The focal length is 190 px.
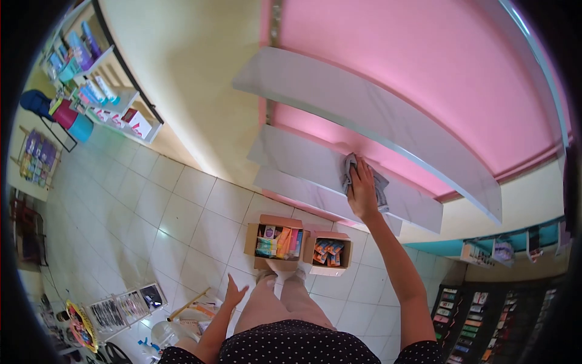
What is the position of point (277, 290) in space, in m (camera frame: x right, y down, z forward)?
(-0.087, 0.614, 1.010)

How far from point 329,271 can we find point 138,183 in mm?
1583

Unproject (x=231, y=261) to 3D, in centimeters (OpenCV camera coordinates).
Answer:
(-40.4, 48.6, 112.5)

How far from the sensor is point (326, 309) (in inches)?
45.37

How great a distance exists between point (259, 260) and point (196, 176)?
0.74 meters

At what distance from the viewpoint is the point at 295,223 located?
3.885ft

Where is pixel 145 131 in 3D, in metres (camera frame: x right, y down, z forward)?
(-0.640, -0.249, 0.600)

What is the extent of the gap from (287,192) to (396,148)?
1.625 feet

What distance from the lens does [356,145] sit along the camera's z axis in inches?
17.80

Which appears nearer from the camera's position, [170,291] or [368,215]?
[368,215]

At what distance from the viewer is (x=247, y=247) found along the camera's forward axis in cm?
110.5

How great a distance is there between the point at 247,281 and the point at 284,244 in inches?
14.76

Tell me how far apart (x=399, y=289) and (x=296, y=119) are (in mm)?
452

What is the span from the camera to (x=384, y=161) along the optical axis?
18.25 inches

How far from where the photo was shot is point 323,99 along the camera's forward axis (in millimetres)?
210

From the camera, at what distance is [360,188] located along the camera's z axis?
40.7cm

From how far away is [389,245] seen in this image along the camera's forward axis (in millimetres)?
348

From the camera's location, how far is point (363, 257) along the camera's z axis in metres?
1.26

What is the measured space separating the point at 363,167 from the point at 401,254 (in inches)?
8.87
